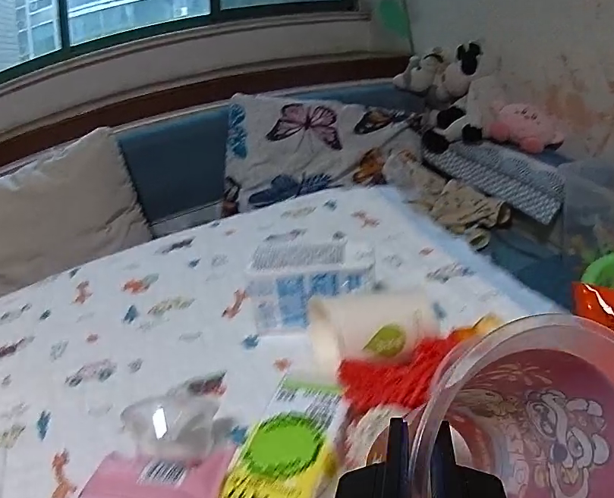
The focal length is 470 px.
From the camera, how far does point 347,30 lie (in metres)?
2.044

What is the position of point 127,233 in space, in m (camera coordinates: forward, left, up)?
(1.174, 0.475, 0.053)

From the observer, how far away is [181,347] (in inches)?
16.20

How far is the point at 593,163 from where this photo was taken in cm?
96.3

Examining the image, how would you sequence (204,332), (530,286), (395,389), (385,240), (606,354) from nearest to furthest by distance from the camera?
(606,354) → (395,389) → (204,332) → (385,240) → (530,286)

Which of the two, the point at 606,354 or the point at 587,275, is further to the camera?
the point at 587,275

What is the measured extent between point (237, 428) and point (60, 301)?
0.341 meters

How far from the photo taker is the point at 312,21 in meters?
1.977

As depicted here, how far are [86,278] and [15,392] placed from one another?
207mm

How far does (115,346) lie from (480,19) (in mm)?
1499

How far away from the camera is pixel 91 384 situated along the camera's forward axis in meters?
0.381

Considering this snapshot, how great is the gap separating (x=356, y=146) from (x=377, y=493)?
1.292 meters

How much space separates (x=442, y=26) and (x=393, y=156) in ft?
2.209

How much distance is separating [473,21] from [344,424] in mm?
1566

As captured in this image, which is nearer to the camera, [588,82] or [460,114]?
[588,82]

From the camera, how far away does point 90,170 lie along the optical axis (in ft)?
3.696

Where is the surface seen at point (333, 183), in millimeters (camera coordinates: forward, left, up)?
(1297, -70, 184)

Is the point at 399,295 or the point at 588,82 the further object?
the point at 588,82

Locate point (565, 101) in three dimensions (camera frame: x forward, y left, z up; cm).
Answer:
(116.1, -71.5, 45.8)

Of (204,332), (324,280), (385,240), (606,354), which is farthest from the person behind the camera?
(385,240)

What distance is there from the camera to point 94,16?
175.0cm

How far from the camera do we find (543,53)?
1187mm

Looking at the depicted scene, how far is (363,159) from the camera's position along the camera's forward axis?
4.335ft
